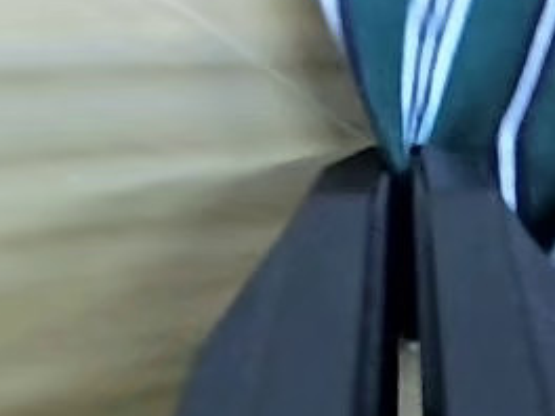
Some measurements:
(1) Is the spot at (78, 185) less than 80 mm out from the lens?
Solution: No
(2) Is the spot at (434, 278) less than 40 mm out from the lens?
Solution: No
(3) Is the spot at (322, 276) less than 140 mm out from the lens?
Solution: Yes
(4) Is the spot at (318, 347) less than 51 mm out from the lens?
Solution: No
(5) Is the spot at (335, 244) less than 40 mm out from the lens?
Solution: No
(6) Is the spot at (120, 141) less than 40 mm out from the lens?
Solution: No
